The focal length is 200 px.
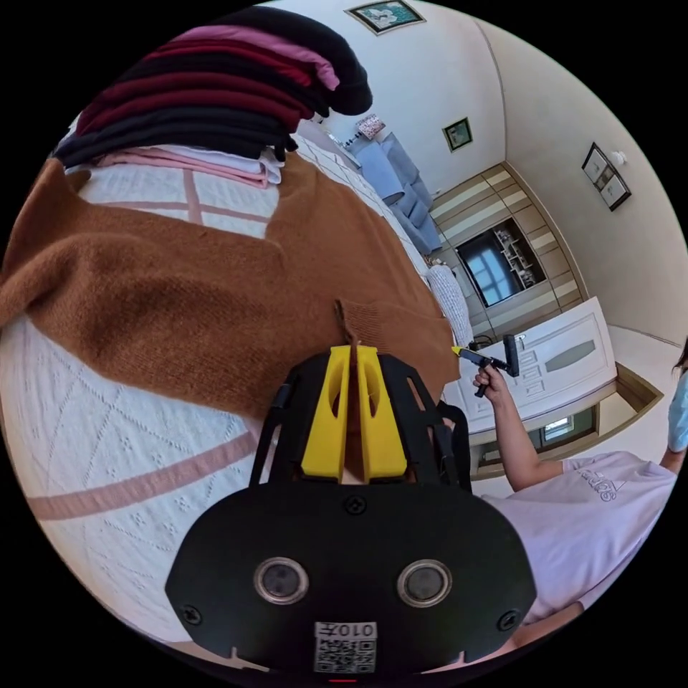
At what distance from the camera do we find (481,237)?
324.4cm

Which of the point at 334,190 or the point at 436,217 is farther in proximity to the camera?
the point at 436,217

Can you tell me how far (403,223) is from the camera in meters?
2.384

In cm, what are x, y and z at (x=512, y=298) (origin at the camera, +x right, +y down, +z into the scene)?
(328.6, -104.5, 309.8)

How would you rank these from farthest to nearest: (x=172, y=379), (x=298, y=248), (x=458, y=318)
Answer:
(x=458, y=318), (x=298, y=248), (x=172, y=379)

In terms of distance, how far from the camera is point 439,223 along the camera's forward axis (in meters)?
3.558

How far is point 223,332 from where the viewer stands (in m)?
0.105

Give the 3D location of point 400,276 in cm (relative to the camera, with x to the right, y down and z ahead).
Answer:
(13.1, -17.7, 45.0)

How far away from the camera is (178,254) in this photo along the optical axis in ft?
0.328

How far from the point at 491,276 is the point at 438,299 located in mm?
3907

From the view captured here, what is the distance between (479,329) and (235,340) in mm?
4507

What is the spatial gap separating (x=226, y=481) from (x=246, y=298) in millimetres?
121

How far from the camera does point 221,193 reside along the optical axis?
16.9cm

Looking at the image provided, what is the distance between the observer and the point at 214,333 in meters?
0.100

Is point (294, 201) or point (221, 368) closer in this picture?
point (221, 368)

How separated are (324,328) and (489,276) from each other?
15.188ft

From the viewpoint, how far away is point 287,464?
6.2cm

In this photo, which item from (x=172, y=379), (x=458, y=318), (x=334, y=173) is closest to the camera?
(x=172, y=379)

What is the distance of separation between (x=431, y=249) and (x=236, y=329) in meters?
4.272

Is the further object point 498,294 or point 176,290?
point 498,294

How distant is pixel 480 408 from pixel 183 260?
2.824 meters

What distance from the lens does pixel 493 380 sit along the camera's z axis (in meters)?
0.461

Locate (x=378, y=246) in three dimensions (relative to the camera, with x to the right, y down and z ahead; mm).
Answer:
(69, -227, 398)
